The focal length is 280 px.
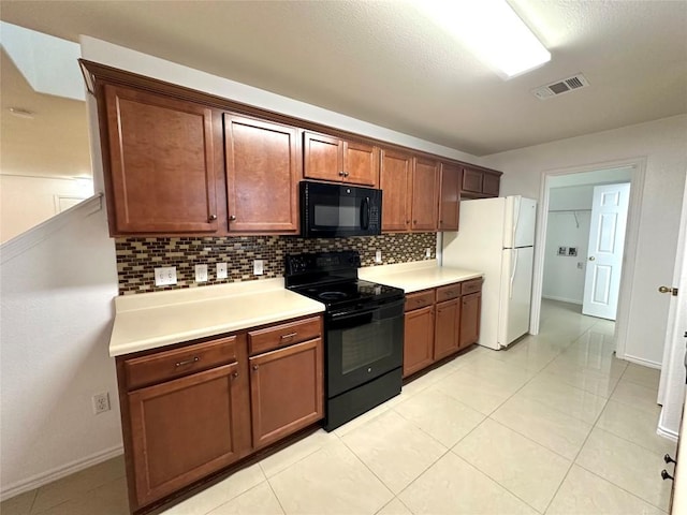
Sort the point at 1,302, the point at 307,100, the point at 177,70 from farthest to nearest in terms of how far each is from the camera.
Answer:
the point at 307,100, the point at 177,70, the point at 1,302

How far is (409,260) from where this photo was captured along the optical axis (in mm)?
3348

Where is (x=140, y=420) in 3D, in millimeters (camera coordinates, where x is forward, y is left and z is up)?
(1300, 944, -755)

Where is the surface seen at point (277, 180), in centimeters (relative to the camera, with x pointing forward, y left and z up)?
(193, 45, 53)

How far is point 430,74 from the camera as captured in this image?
189 cm

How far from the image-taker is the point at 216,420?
1510 mm

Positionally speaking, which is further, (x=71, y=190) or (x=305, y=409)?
(x=71, y=190)

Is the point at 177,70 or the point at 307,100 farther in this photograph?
the point at 307,100

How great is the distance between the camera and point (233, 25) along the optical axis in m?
1.45

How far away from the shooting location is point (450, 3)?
1281mm

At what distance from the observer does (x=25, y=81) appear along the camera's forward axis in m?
1.99

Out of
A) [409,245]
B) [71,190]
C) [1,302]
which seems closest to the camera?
[1,302]

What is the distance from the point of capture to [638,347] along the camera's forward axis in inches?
115

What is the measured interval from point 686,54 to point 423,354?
2.64 m

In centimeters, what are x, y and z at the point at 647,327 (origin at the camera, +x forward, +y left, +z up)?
(286, -311, -72)

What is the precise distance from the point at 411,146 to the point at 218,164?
2.26 meters

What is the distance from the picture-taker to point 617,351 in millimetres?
3041

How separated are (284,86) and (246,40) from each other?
519 millimetres

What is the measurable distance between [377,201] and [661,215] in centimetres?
283

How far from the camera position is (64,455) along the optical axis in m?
1.66

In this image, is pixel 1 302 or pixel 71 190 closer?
pixel 1 302

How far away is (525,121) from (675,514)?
9.83ft

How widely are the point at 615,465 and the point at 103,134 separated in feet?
11.1
